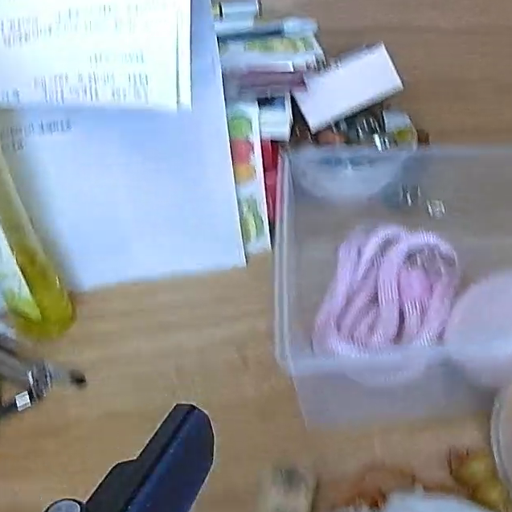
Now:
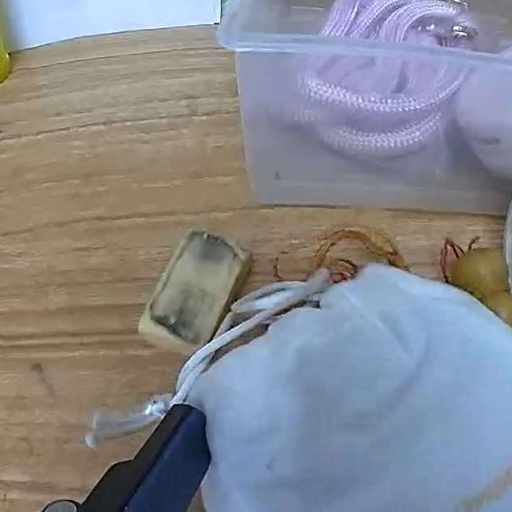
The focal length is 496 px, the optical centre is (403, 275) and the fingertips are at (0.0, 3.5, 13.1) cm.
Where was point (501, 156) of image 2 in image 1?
[482, 377]
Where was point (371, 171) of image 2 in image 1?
[392, 398]
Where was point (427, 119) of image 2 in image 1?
[425, 356]
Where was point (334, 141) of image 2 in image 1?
[361, 380]
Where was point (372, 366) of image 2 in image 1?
out of view
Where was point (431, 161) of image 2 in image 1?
[433, 385]
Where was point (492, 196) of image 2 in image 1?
[479, 406]
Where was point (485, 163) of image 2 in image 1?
[471, 382]
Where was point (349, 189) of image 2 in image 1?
[378, 414]
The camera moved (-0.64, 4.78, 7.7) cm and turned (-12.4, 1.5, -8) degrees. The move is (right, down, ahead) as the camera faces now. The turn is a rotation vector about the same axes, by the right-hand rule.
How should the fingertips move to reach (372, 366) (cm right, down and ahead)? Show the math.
In image 1: out of view, so can't triangulate
Estimated depth: about 11.3 cm
Right of the camera = (x - centre x) * depth / focal length = (372 - 403) * 11.3 / 496 = -0.7 cm
Down from the camera = (y - centre y) * depth / focal length = (366 - 275) * 11.3 / 496 = 2.1 cm
Offset = (right, down, depth) - fingertips = (-0.7, 2.1, 11.3) - (0.0, 3.5, 13.1) = (-0.7, -1.4, -1.8) cm
Would the fingertips close on that exact spot? maybe
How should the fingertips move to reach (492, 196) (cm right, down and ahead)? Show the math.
In image 1: (479, 406)
Lens distortion: small
With the camera's turn undone = (479, 406) rotated by (12.4, -1.5, 8) degrees = (452, 304)
Shift in y = 304 - 196 = 108 px
Pixels from centre = 304 - 275 = 29 px
Depth = (focal length * move down - pixels from centre * move ahead) / shift = (496 * 4.78 - 29 * 7.7) / 108 = (2370.88 - 223.3) / 108 = 2147.58 / 108 = 19.9 cm
Right of the camera = (x - centre x) * depth / focal length = (492 - 403) * 19.9 / 496 = 3.6 cm
Down from the camera = (y - centre y) * depth / focal length = (196 - 275) * 19.9 / 496 = -3.2 cm
Offset = (right, down, depth) - fingertips = (3.6, -3.2, 19.9) - (0.0, 3.5, 13.1) = (3.6, -6.7, 6.8) cm
Would the fingertips close on that exact spot? no
